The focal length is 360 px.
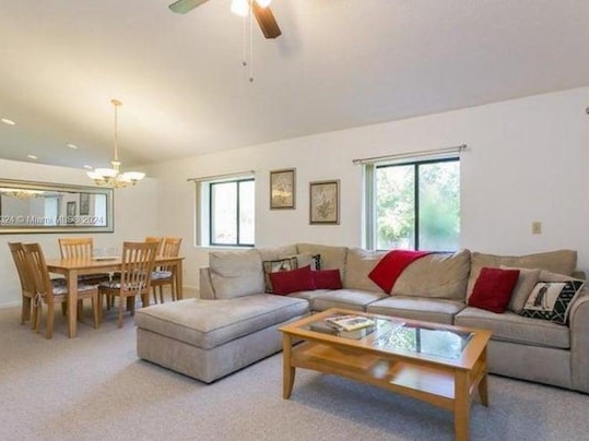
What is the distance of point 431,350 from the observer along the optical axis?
6.34ft

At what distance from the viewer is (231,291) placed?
3.45 meters

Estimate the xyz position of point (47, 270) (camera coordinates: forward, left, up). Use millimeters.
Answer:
(3768, 2475, -501)

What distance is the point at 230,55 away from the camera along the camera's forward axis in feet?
11.3

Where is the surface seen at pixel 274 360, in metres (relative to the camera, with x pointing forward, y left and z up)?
(2.98, 0.16, -1.16)

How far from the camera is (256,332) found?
9.55ft

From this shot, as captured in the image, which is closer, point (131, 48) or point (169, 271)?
point (131, 48)

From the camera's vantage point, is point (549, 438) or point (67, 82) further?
point (67, 82)

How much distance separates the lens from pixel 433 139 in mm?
3864

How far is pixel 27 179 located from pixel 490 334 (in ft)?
20.3

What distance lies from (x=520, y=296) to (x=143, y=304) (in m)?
3.97

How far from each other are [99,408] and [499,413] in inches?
95.0

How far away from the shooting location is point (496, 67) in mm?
2976

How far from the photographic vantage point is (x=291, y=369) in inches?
92.2

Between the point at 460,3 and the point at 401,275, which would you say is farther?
the point at 401,275

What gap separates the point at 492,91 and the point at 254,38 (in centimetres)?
227

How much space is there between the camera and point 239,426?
202 centimetres

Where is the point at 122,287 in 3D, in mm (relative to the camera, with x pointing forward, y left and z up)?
(4028, 1860, -733)

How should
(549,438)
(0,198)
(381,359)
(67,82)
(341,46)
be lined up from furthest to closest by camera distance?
(0,198) → (67,82) → (341,46) → (381,359) → (549,438)

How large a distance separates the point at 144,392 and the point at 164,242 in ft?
9.99

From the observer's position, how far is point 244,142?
545 centimetres

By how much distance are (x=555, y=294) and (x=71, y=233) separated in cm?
644

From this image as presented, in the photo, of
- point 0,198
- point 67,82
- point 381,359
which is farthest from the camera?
point 0,198
